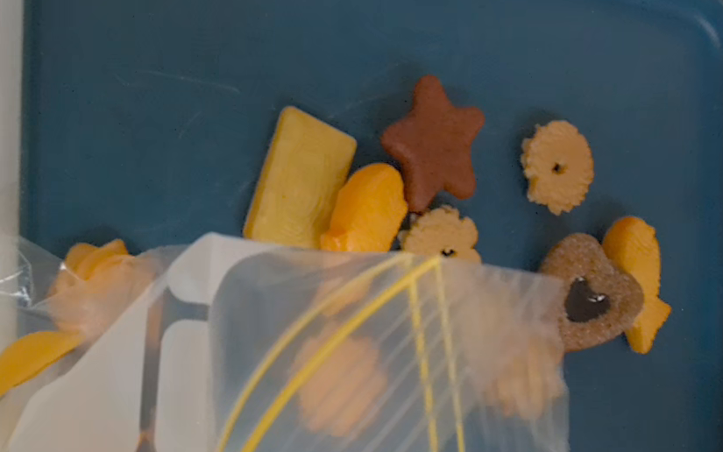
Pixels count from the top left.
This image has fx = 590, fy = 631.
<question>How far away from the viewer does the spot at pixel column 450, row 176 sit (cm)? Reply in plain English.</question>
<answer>It's 27.2 centimeters away.</answer>
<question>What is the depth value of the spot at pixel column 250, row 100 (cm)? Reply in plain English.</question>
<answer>It's 24.7 centimeters away.</answer>
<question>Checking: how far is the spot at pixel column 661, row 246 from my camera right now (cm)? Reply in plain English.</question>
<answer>Estimated at 36.1 centimeters.</answer>
